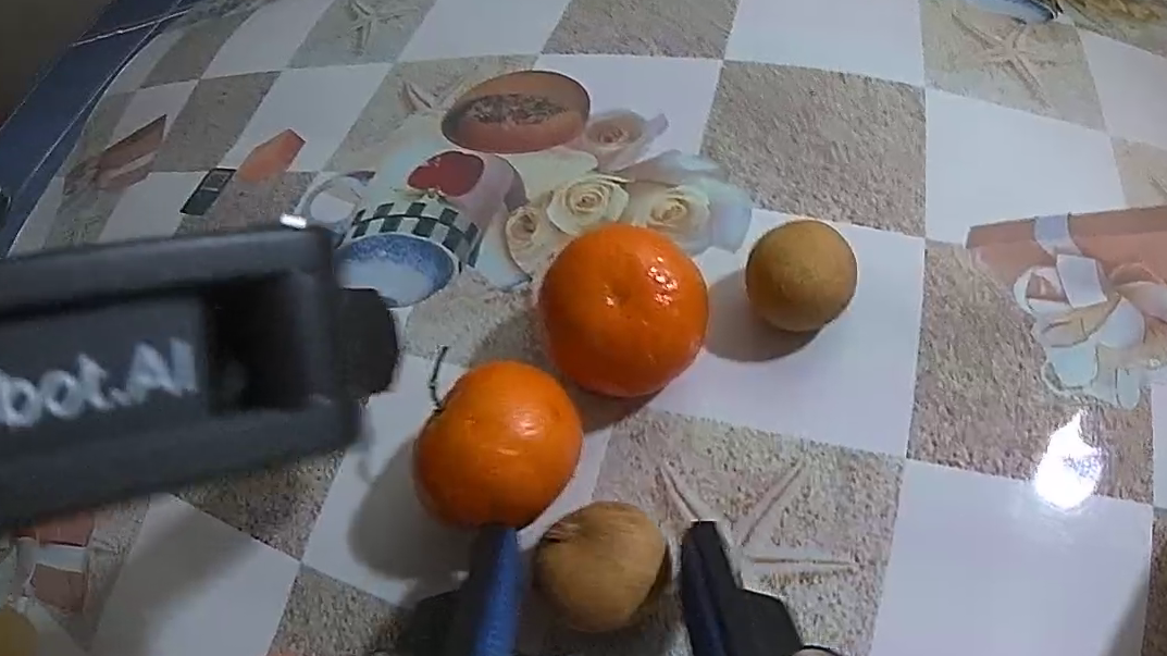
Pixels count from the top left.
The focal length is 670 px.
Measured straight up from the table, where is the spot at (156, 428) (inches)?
4.2 inches
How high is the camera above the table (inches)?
5.5 inches
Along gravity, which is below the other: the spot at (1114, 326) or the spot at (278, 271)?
the spot at (1114, 326)
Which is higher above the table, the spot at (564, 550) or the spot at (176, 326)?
the spot at (176, 326)
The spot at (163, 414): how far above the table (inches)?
4.2 inches
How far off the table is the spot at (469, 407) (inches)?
1.2 inches
